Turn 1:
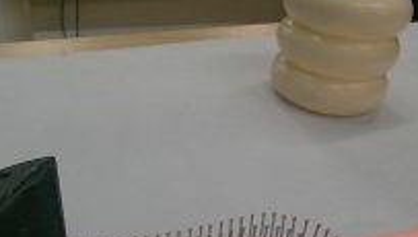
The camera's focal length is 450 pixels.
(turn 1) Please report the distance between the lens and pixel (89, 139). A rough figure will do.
31 cm
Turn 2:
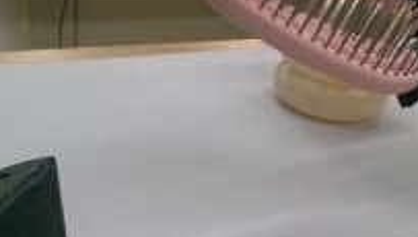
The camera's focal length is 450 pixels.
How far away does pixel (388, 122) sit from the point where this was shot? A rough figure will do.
39 cm
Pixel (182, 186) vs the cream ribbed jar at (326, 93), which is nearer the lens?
pixel (182, 186)
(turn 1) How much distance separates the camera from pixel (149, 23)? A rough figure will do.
175 cm
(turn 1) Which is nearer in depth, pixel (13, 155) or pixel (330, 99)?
pixel (13, 155)
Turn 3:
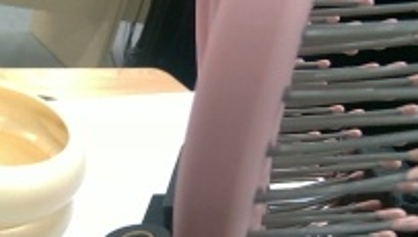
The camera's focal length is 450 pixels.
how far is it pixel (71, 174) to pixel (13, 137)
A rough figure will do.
6 cm
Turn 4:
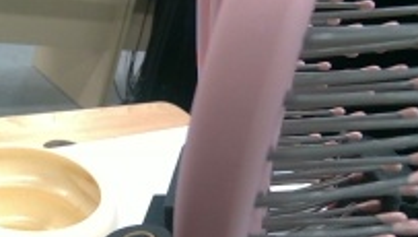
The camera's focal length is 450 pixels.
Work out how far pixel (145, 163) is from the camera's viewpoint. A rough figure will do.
50 cm
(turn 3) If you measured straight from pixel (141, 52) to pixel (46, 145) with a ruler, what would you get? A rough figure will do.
138 cm
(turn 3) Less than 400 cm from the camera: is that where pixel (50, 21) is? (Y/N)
Y
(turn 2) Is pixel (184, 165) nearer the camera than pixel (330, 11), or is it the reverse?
pixel (330, 11)
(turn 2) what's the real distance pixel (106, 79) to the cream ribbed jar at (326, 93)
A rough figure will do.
19 cm
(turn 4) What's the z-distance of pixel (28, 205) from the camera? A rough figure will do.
29 cm
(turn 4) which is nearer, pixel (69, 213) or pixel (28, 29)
pixel (69, 213)
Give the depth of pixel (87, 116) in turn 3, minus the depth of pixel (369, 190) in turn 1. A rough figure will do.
20 cm
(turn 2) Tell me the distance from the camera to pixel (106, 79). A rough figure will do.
41 cm
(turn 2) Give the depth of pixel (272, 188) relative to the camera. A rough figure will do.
27 cm
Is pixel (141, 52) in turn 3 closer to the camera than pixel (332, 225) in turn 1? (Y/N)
N
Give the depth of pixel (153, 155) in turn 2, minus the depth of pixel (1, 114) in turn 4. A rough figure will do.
-150 cm
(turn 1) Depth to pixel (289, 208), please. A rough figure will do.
26 cm
